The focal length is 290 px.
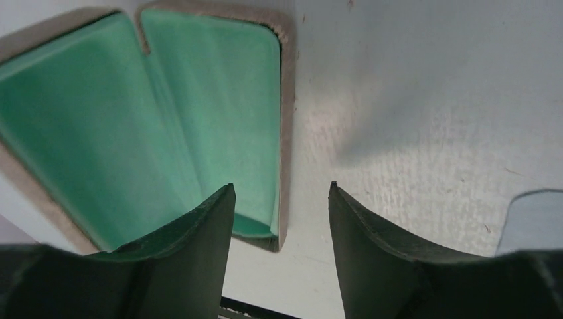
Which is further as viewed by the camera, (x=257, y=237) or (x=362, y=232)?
(x=257, y=237)

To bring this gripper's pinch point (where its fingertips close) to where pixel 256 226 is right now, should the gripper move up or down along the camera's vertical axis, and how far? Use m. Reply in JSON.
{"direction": "down", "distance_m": 0.033}

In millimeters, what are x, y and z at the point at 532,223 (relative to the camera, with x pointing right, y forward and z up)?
(120, 136, -31)

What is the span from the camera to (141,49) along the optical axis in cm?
13.7

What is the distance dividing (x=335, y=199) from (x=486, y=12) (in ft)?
0.28

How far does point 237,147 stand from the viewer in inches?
6.60

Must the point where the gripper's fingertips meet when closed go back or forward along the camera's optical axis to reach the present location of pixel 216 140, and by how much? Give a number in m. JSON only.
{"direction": "forward", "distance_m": 0.019}

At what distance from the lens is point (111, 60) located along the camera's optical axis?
0.402 feet

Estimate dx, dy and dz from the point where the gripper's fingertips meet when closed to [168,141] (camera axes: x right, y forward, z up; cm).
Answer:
(-6.5, 1.6, 2.8)

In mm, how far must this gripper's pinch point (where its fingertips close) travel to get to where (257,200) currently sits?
52

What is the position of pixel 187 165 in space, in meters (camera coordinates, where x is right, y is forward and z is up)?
(-0.061, 0.182, -0.004)

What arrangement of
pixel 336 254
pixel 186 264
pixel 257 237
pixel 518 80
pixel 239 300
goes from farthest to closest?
pixel 239 300 > pixel 257 237 > pixel 336 254 > pixel 518 80 > pixel 186 264

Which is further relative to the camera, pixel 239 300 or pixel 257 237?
pixel 239 300

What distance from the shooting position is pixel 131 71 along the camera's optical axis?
13.3 cm

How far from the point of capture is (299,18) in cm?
11.1

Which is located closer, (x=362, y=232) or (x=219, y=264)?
(x=362, y=232)

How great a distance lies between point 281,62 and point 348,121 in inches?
1.62

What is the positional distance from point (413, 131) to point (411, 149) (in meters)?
0.01

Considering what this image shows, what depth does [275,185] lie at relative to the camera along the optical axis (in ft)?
0.59

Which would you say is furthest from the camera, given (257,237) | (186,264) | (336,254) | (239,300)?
(239,300)

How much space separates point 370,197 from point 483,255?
7.5 centimetres

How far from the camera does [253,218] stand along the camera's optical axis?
0.21m

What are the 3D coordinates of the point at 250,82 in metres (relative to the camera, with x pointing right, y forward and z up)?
(-0.016, 0.135, 0.037)

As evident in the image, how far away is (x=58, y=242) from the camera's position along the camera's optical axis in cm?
52.2

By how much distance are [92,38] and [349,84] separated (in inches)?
4.19

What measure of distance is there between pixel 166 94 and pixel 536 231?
0.20 m

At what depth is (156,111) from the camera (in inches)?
6.01
